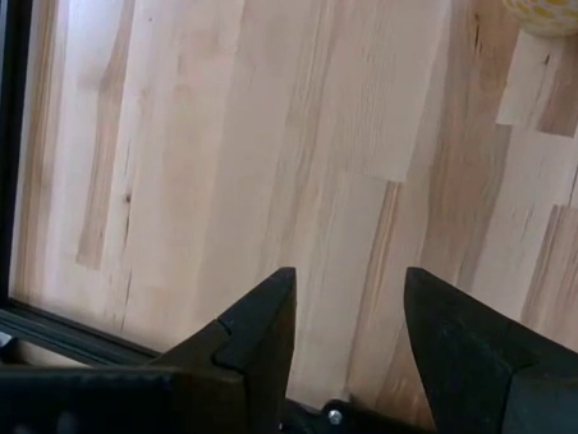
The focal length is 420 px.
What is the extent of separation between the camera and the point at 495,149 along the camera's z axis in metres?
0.244

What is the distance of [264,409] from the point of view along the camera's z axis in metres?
0.068

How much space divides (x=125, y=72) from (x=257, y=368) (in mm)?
316

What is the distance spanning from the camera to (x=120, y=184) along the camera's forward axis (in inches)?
13.20

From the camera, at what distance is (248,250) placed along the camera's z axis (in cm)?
30.5

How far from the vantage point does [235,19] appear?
29.0cm

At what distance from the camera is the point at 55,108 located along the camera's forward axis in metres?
0.348

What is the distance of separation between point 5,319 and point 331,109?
1.089 feet

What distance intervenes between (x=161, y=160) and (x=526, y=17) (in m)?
0.257

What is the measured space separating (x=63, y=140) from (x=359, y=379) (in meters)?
0.299

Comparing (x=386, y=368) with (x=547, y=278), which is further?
(x=386, y=368)

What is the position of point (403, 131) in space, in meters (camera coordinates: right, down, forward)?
(0.074, -0.055, 0.261)

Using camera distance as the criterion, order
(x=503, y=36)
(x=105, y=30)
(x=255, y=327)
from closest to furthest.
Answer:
(x=255, y=327), (x=503, y=36), (x=105, y=30)

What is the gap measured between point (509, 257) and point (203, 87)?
23.8cm

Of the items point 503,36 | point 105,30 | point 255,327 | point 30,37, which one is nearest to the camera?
point 255,327

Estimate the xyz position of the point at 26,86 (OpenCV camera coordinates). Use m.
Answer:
(-0.217, -0.108, 0.356)

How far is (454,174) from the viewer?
253 millimetres

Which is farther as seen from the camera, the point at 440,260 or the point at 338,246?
the point at 338,246

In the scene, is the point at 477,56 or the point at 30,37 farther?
the point at 30,37

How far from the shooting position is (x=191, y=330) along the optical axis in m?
0.329

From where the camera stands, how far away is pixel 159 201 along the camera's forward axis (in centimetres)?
32.6

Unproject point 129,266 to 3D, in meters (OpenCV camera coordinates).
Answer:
(-0.127, 0.040, 0.341)

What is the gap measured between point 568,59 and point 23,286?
1.479 ft
